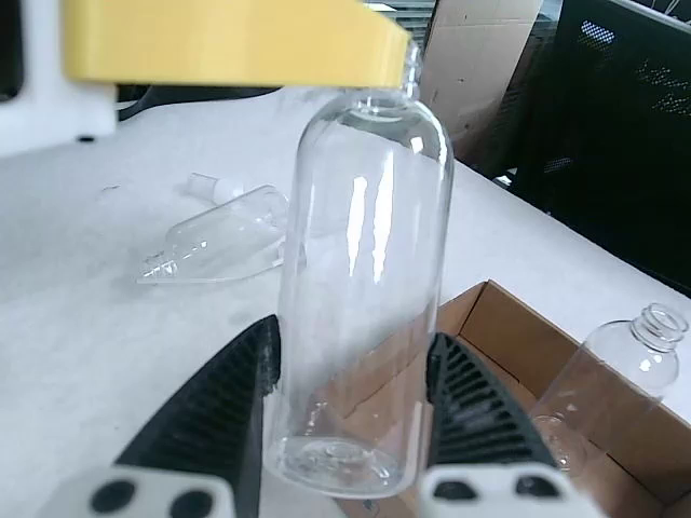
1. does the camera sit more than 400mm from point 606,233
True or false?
True
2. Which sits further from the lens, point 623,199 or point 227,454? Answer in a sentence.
Point 623,199, it's more distant.
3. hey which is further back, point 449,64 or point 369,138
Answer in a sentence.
Point 449,64 lies farther out.
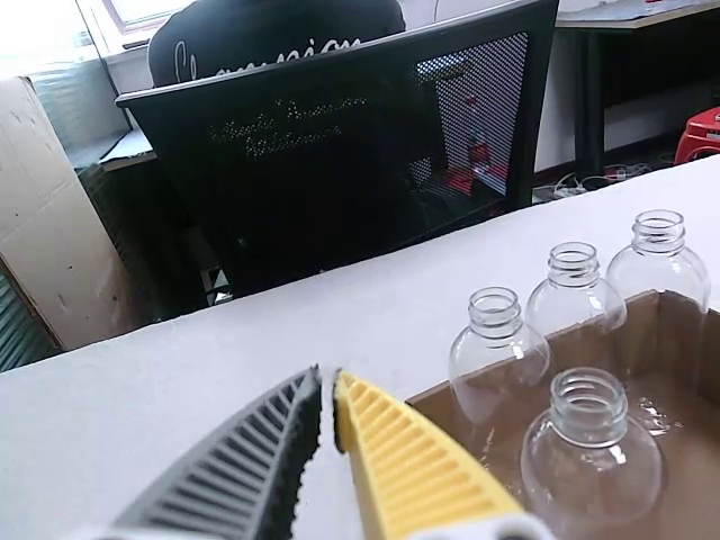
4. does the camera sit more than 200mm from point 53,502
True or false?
True
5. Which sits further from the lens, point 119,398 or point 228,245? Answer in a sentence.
Point 228,245, it's more distant.
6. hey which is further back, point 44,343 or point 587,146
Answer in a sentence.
Point 587,146 lies farther out.
